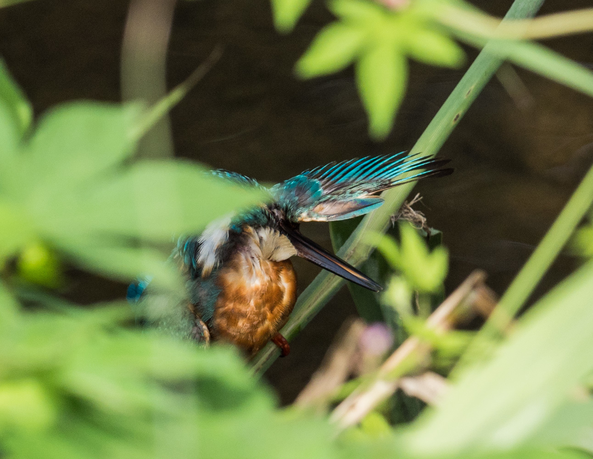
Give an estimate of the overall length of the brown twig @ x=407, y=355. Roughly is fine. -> Roughly 0.07 m.
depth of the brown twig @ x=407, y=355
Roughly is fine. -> Roughly 0.31 m.
